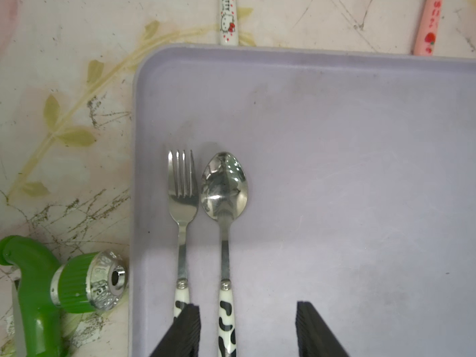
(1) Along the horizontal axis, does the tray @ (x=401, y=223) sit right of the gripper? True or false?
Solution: True.
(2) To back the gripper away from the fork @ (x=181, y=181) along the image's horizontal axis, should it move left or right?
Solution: Right.
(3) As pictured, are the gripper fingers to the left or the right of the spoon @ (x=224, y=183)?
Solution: Right.
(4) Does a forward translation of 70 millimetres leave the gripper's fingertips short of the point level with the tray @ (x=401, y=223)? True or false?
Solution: True.
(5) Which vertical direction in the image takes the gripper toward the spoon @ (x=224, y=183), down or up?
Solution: Up.
